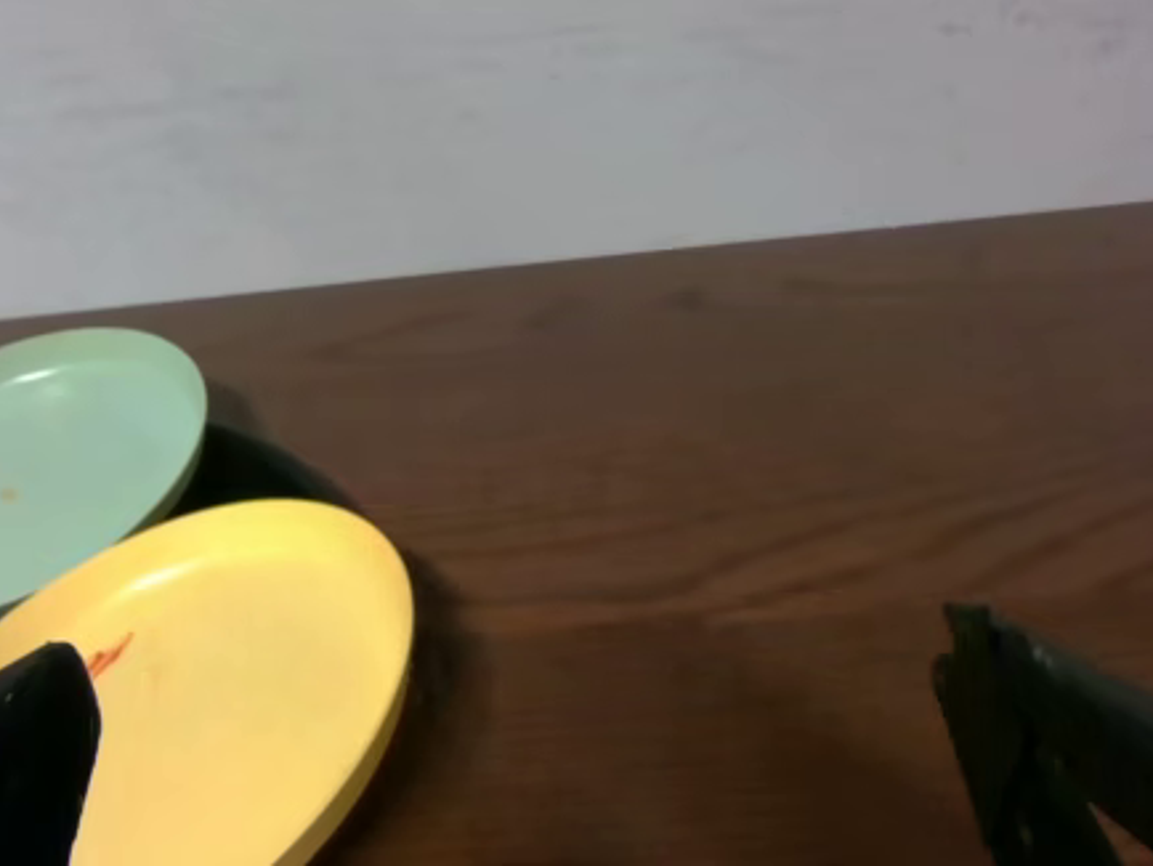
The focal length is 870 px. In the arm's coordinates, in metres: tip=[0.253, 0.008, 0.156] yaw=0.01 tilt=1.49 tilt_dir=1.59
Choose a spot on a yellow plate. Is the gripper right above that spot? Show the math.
Yellow plate: pixel (224, 668)
Spot straight below the gripper: below the image
Offset right in the image ~ -0.115 m
Offset up in the image ~ 0.149 m
Image right, in the arm's axes = (cos(yaw), sin(yaw)) = (cos(0.01), sin(0.01)) = (1.000, 0.010)
Image up, in the arm's axes = (-sin(yaw), cos(yaw)) = (-0.010, 1.000)
Move = offset right * image right + offset up * image up = -0.115 * (1.000, 0.010) + 0.149 * (-0.010, 1.000) = (-0.116, 0.148) m
Target = tip + move = (0.253, 0.008) + (-0.116, 0.148) = (0.137, 0.156) m
Distance to move = sqrt((-0.116)**2 + 0.148**2) = 0.188 m
Lined up (within 0.02 m)? 0.188 >= 0.02, so no
